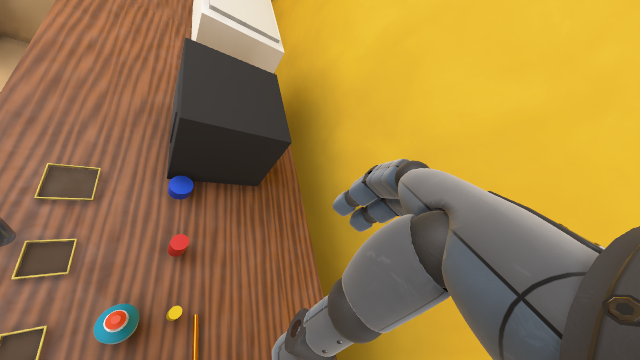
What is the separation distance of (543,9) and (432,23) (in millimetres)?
308

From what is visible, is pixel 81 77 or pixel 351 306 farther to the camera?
pixel 81 77

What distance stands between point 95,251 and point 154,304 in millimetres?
151

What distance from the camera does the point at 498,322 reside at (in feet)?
0.142

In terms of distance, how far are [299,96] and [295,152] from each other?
379 millimetres

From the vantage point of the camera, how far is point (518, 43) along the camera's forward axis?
0.587m

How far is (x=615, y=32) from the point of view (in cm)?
46.1

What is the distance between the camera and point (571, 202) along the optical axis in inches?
19.14

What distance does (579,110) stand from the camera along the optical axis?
0.490m

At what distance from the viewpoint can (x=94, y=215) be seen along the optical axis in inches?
17.90

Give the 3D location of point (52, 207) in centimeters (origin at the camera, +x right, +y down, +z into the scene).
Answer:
(-50.9, 5.2, 42.6)

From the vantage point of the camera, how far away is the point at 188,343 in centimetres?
43.8

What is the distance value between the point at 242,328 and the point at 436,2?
3.766 ft

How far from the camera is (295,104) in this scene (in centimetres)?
152.8

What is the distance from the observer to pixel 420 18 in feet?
2.708

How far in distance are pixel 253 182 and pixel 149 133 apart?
299mm

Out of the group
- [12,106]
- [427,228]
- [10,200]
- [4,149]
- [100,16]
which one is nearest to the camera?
[427,228]

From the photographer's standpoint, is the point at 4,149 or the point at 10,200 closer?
the point at 10,200

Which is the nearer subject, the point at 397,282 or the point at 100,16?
the point at 397,282

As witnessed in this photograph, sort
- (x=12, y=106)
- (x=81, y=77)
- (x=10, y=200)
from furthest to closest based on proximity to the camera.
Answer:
(x=81, y=77) > (x=12, y=106) > (x=10, y=200)

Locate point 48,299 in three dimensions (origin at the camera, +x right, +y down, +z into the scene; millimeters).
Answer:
(-448, 197, 370)

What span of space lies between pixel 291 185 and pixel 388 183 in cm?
68.8

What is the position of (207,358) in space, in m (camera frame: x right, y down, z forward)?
(-0.222, 0.353, 0.443)
